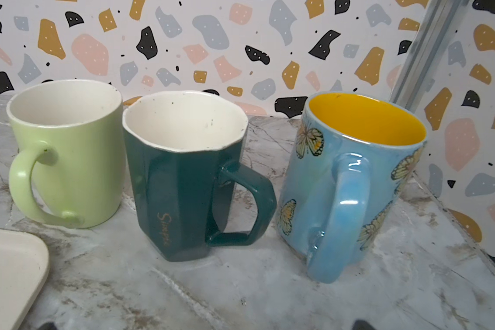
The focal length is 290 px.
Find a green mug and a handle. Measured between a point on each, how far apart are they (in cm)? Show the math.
Green mug: at (64, 115), depth ~ 25.8 cm
Handle: at (329, 255), depth ~ 18.3 cm
Offset across the image ~ 22.2 cm
Depth offset = 25.8 - 18.3 = 7.5 cm
Total distance = sqrt(offset across the image**2 + depth offset**2) = sqrt(22.2**2 + 7.5**2) = 23.4 cm
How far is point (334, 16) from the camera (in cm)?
41.6
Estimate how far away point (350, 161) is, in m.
0.19
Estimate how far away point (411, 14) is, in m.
0.41
